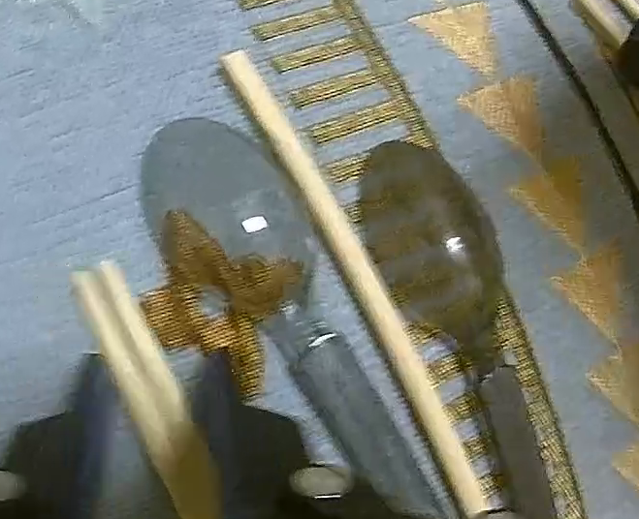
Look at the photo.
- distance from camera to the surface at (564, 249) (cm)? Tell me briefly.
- Measured from the camera, the surface at (564, 249) is 15.6cm away.
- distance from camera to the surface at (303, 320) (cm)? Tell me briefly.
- Measured from the camera, the surface at (303, 320) is 13.6cm away.
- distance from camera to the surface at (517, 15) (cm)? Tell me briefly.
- Measured from the camera, the surface at (517, 15) is 17.1cm away.
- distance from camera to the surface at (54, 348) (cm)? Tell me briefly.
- Measured from the camera, the surface at (54, 348) is 12.2cm away.
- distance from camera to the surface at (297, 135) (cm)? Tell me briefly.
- Measured from the camera, the surface at (297, 135) is 14.3cm away.
